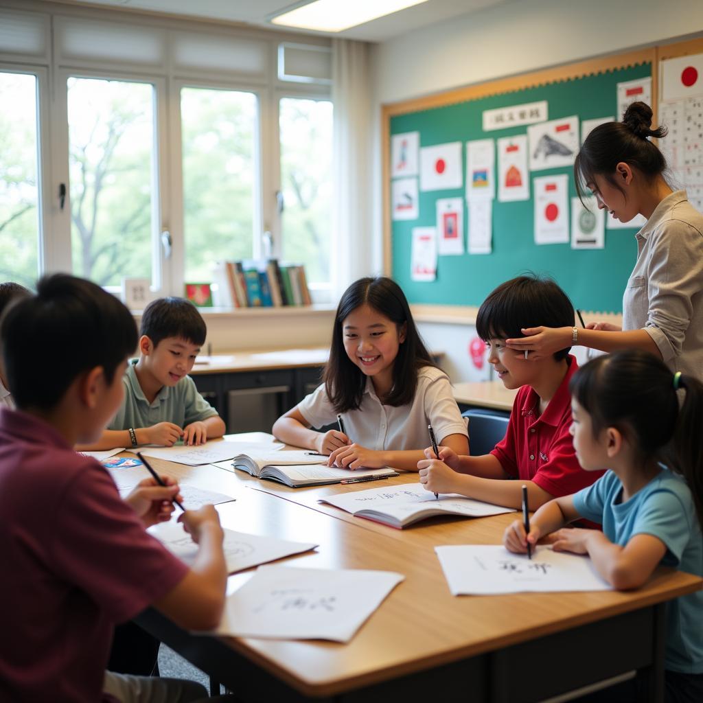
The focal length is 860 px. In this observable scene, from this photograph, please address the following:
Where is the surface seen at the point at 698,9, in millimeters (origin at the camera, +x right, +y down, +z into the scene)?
(1439, -1419, 3555)

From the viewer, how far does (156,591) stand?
1113mm

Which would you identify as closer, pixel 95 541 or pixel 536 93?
pixel 95 541

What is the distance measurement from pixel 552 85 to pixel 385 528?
3280 millimetres

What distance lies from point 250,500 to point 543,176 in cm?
302

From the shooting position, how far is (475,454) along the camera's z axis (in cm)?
254

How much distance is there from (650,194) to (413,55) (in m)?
3.17

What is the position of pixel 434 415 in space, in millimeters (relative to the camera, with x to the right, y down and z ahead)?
(229, 176, 2354)

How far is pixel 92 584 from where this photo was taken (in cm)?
109

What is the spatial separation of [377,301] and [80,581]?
143cm

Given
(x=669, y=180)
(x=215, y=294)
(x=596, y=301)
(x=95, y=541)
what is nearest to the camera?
(x=95, y=541)

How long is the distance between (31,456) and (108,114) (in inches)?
159

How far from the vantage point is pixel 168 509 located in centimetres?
150

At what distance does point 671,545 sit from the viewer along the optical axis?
1.33 meters

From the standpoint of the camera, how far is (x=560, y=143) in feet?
14.0

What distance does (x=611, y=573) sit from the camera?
130 cm

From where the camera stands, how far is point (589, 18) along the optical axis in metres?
4.04

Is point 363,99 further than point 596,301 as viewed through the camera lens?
Yes

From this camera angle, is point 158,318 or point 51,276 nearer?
point 51,276

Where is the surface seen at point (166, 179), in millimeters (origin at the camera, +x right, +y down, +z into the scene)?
(-1070, -994, 4957)

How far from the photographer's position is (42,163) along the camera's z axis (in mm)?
4555

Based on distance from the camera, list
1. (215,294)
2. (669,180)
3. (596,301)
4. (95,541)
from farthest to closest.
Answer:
(215,294) > (596,301) > (669,180) > (95,541)

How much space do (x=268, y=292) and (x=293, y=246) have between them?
1.50 feet
